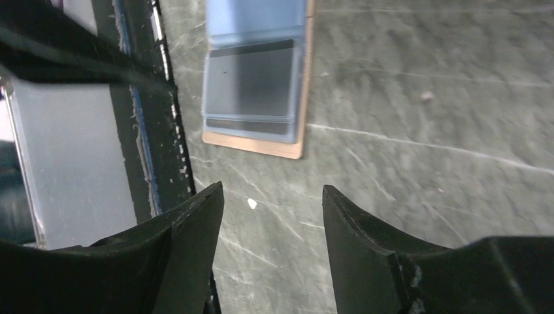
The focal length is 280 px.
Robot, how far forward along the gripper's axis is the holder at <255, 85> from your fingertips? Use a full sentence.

The holder at <255, 85> lies ahead of the gripper tips, along the gripper axis, by 0.113 meters.

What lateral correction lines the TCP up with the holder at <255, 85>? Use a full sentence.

I need to move sideways to line up with the holder at <255, 85>, and the move is 0.017 meters to the left.

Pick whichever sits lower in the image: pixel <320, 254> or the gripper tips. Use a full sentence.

In the image, pixel <320, 254> appears lower than the gripper tips.

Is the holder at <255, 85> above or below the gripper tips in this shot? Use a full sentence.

The holder at <255, 85> appears above the gripper tips in the shot.

